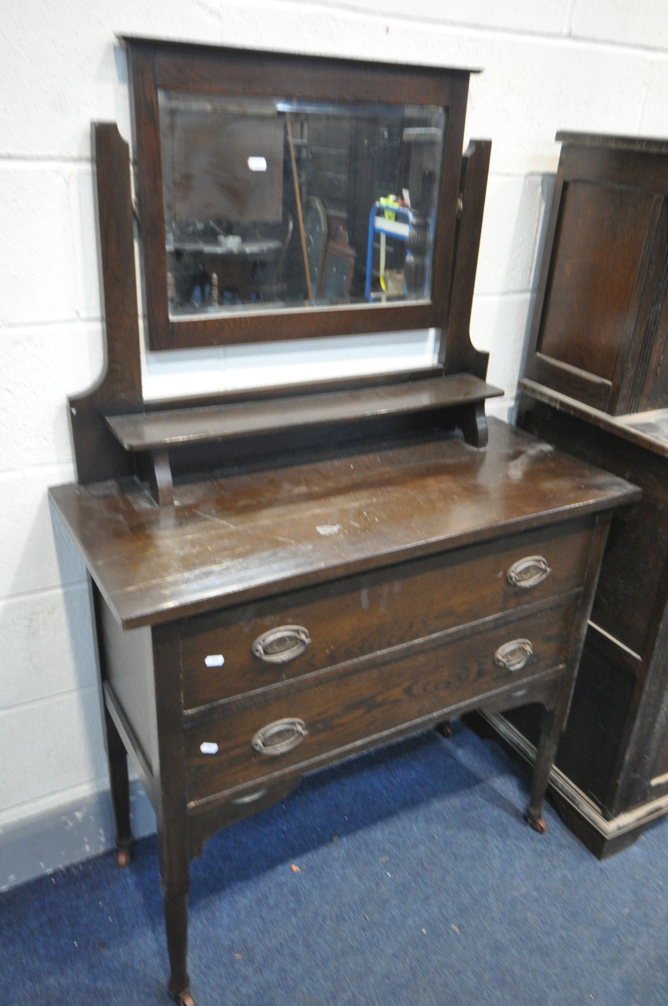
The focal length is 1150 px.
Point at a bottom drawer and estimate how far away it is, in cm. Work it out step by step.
Pixel: (366, 701)
Opposite edges: (188, 765), (571, 626)
Size in the image = sqrt((571 - 188)**2 + (765 - 626)**2) = 407 px
Actual size ~ 74.5 cm
Distance from the camera = focal length * actual size / size in the image = 1150 * 74.5 / 407 = 210.5 cm
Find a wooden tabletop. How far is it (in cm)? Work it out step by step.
Pixel: (319, 520)
Opposite edges: (86, 557), (629, 484)
Size in the image = sqrt((629 - 86)**2 + (557 - 484)**2) = 548 px
Actual size ~ 96.9 cm
Distance from the camera = focal length * actual size / size in the image = 1150 * 96.9 / 548 = 203.3 cm
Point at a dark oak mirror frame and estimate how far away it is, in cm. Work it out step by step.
Pixel: (299, 86)
Opposite edges: (133, 107), (453, 258)
Size in the image = sqrt((453 - 133)**2 + (258 - 107)**2) = 354 px
Actual size ~ 64.0 cm
Distance from the camera = focal length * actual size / size in the image = 1150 * 64.0 / 354 = 207.9 cm
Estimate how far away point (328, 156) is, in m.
2.138
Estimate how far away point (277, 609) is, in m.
1.920
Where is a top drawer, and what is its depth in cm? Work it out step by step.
Pixel: (373, 611)
Opposite edges: (183, 668), (588, 547)
Size in the image = sqrt((588 - 183)**2 + (668 - 547)**2) = 423 px
Actual size ~ 74.2 cm
Distance from the camera = focal length * actual size / size in the image = 1150 * 74.2 / 423 = 201.7 cm
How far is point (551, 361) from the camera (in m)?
2.491
